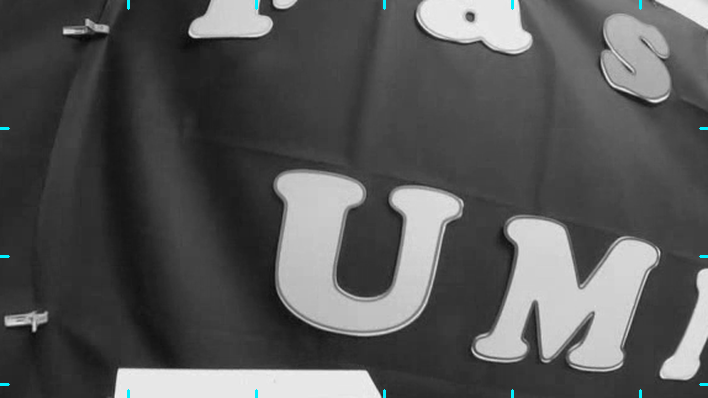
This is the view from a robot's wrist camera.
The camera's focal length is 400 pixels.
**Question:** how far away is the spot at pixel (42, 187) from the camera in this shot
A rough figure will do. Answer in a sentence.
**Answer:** The camera sees the spot at pixel (42, 187) at a depth of 638 millimetres.

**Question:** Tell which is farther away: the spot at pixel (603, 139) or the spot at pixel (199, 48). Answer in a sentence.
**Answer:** Looking at the spot at pixel (603, 139) and the spot at pixel (199, 48), the one further back is the spot at pixel (199, 48).

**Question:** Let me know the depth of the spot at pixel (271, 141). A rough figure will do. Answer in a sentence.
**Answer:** In this image, the depth of the spot at pixel (271, 141) is roughly 703 millimetres.

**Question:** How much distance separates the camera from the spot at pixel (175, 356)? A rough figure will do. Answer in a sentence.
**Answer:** In camera coordinates, the spot at pixel (175, 356) has a depth of 645 millimetres.

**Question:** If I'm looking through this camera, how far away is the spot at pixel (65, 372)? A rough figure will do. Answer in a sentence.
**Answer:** The z-distance from the camera to the spot at pixel (65, 372) is 610 millimetres.

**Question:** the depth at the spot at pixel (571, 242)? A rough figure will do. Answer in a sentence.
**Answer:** In this image, the depth of the spot at pixel (571, 242) is roughly 630 millimetres.

